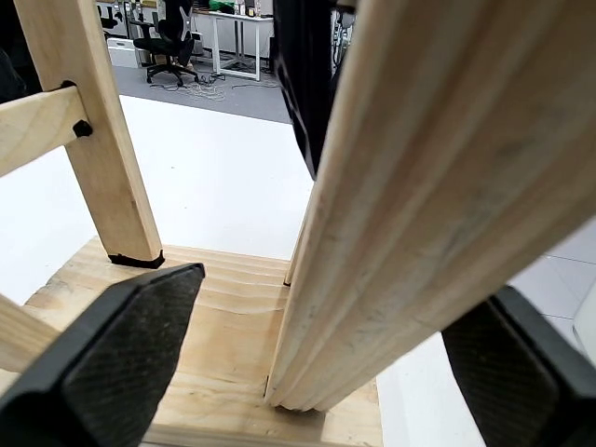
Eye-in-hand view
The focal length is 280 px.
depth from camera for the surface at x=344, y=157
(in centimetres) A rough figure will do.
5 centimetres, roughly.

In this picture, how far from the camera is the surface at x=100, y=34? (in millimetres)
Estimated at 155 millimetres.

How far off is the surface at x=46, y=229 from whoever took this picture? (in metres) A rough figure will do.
Around 0.28 metres.

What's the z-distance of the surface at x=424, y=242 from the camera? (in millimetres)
Roughly 57 millimetres from the viewpoint.

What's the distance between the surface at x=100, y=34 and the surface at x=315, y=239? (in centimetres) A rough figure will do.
About 19 centimetres.

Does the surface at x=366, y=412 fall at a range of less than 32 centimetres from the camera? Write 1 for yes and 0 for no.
1

